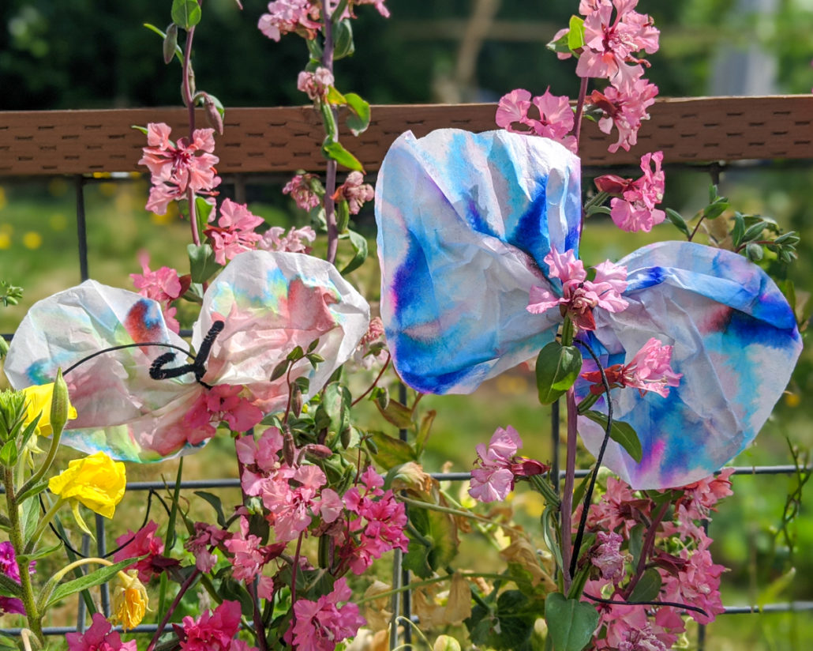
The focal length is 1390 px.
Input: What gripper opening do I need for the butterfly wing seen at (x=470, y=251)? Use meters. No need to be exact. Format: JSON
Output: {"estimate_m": 0.08}
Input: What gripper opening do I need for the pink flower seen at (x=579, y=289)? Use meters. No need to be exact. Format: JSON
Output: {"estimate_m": 0.04}
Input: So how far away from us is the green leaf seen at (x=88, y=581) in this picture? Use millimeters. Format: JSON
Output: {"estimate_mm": 542}
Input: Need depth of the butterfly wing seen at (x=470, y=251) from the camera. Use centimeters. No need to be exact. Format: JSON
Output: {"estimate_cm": 56}
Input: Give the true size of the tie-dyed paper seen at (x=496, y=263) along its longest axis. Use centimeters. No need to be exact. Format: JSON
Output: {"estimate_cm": 18}
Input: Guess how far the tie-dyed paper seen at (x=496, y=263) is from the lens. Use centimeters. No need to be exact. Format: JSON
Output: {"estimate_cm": 56}
